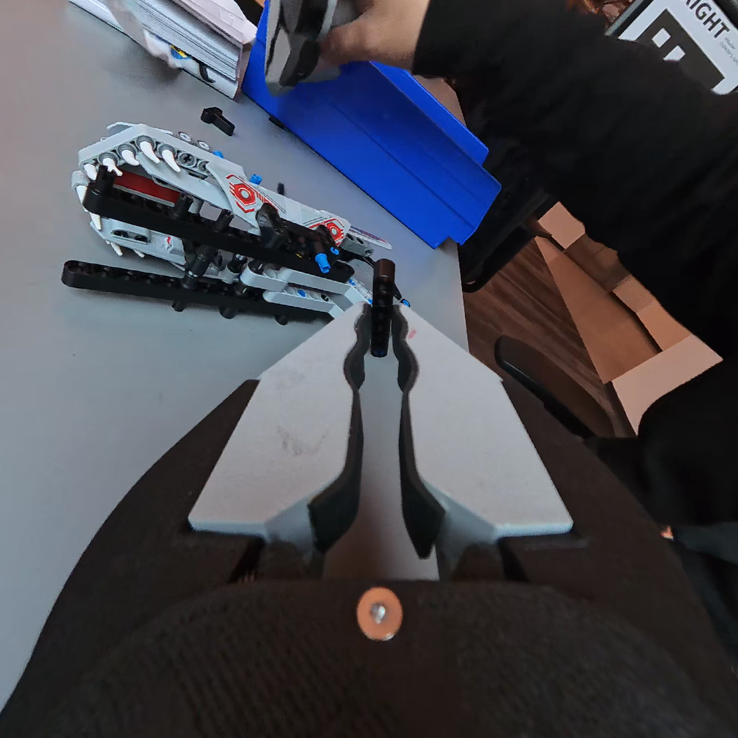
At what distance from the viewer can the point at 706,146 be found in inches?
10.54

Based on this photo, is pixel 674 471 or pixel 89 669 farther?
pixel 674 471

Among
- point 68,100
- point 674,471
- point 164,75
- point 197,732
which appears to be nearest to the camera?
point 197,732

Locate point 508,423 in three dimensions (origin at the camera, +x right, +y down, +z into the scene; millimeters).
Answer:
(30, 11, 83)

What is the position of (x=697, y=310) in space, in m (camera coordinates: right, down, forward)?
(0.297, -0.054, 0.335)

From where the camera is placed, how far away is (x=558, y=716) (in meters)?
0.044

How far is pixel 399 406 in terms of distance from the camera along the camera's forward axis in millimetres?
244

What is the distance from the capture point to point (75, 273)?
5.85 inches

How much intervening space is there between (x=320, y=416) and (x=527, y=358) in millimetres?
509

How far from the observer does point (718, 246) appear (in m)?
0.298

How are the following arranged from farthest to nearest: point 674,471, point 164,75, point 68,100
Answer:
point 164,75 → point 674,471 → point 68,100

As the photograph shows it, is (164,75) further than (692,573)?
Yes

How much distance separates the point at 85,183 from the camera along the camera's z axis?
0.521 ft

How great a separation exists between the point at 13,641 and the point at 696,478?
14.03 inches

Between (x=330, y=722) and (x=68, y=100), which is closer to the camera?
(x=330, y=722)

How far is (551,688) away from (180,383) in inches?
6.31

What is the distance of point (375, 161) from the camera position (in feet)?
1.312

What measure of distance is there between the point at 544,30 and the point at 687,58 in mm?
594

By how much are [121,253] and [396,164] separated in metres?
0.307

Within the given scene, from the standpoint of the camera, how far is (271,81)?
32.0 centimetres

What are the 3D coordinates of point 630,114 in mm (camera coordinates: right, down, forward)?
(199, -193, 273)

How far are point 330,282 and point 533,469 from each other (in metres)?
0.158

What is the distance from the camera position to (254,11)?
520mm
